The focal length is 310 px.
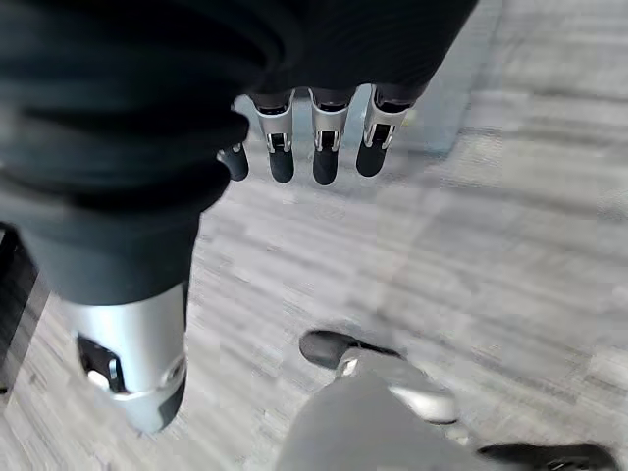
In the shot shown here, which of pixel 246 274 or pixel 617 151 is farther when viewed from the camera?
pixel 246 274

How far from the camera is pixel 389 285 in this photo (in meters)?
0.612

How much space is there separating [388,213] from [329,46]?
59.1 centimetres

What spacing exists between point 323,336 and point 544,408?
1.230ft

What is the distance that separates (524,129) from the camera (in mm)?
557

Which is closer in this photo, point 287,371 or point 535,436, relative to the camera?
point 535,436

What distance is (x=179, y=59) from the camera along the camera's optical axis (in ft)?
0.156

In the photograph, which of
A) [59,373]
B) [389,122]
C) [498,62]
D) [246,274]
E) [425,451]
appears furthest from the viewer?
[59,373]

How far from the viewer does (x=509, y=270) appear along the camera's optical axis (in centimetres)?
53.5

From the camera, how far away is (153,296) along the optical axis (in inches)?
2.76

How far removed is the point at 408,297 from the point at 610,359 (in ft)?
0.989

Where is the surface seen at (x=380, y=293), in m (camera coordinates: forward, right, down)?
(0.618, 0.163, 0.087)

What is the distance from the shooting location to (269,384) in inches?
27.65

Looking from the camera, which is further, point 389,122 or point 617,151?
point 617,151

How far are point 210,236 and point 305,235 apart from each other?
30.4cm

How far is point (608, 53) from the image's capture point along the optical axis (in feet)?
1.706

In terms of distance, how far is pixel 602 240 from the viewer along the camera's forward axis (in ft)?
1.596

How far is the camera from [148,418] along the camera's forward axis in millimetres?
90

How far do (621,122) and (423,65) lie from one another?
663 mm

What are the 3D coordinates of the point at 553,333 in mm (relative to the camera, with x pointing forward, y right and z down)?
(494, 408, 133)

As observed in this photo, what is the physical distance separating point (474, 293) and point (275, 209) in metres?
0.471

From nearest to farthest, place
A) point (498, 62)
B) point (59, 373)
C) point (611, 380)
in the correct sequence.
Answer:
point (611, 380)
point (498, 62)
point (59, 373)

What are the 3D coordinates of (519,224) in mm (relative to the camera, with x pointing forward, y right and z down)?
(538, 384, -46)
